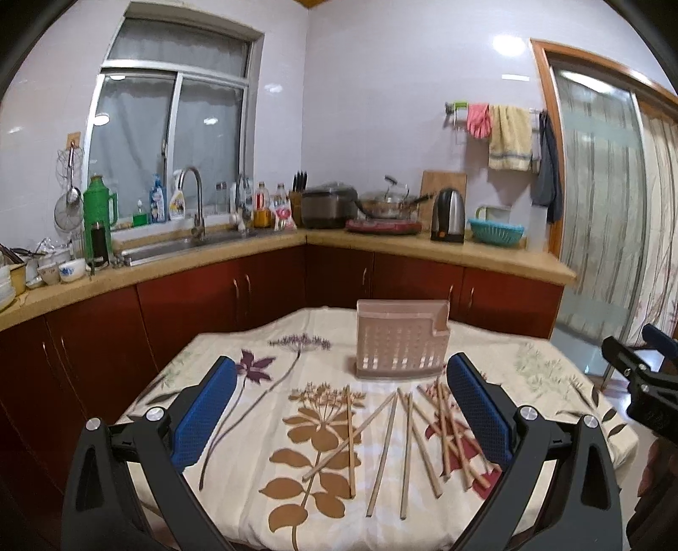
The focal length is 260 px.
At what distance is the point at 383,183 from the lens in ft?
4.902

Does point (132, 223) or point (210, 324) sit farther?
point (132, 223)

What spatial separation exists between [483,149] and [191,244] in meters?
1.509

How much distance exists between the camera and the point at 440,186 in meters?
1.272

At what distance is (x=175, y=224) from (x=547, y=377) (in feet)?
5.350

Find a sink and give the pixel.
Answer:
[169, 249]

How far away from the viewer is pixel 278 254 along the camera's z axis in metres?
1.088

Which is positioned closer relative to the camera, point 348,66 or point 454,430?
point 454,430

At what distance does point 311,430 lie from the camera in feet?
1.204

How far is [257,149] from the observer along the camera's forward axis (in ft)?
4.853

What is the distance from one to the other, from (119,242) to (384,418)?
1272mm

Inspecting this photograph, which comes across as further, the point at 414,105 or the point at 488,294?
the point at 414,105

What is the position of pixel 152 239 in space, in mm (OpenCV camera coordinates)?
(-951, -233, 1050)

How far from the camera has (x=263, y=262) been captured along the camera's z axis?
102.1 centimetres

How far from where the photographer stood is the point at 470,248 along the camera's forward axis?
2.974ft

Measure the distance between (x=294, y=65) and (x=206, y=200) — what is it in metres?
1.285

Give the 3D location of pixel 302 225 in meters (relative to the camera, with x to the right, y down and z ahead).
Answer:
(-0.213, -0.334, 1.413)

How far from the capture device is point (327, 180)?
5.628 ft
